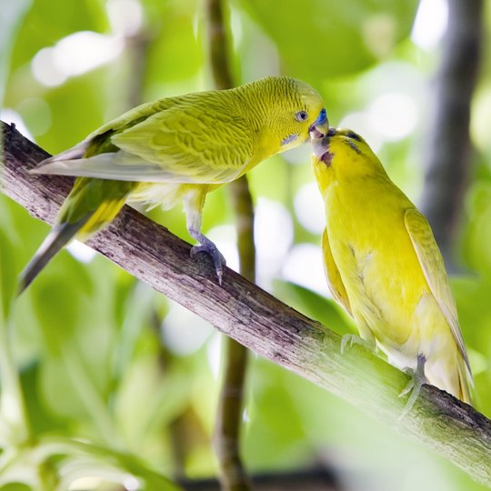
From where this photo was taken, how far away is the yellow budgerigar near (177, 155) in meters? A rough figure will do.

about 0.58 m

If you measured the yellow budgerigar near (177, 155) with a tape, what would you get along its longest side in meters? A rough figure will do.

about 0.17 m

